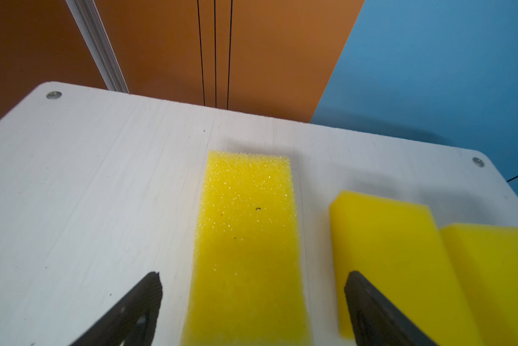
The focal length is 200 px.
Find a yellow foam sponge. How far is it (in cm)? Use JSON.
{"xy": [248, 310], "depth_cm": 10.7}
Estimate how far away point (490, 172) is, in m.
0.228
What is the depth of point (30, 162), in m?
0.157
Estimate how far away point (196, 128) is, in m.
0.201
